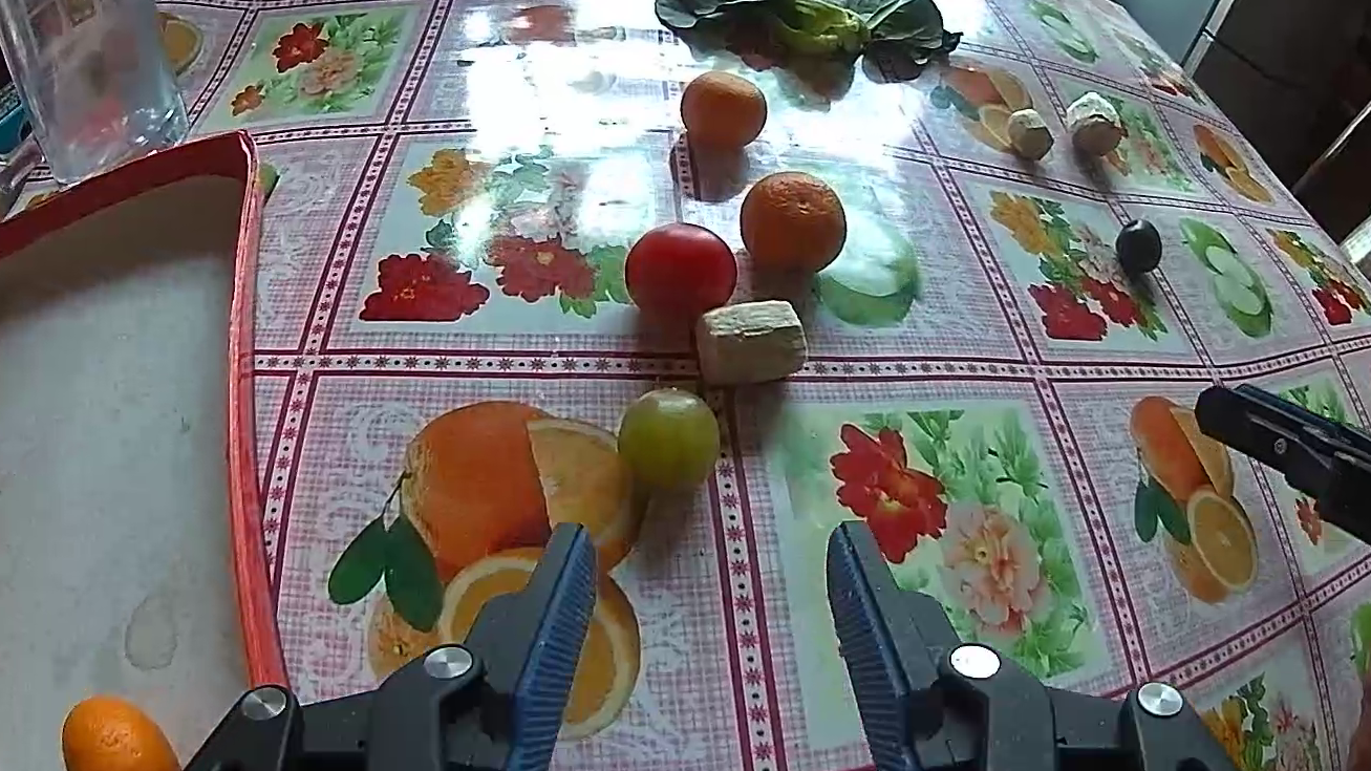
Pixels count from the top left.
Question: If this image were a map with north pointing up, which of the red tomato at <682, 269> or the green fruit at <669, 436> would lie further north?
Answer: The red tomato

Question: In pixel coordinates where y counts downward from the top row, which of the red tomato at <682, 269> or the green fruit at <669, 436> has the smaller y value?
Answer: The red tomato

Question: Which way should the red-rimmed tray at <237, 356> slide to get farther from the centre of the photo, left or right?
Answer: Left

